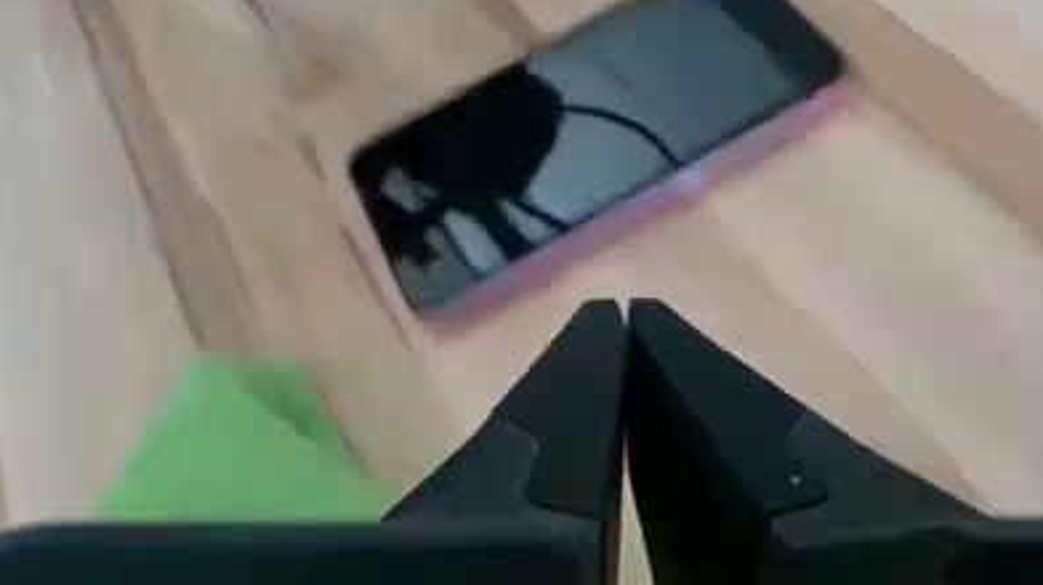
From the image, estimate how long the phone really is. Report lengths in centimetres.
Answer: Approximately 15.2 centimeters.
Which sits further from the lens, the microfiber cloth or the phone?
Answer: The phone.
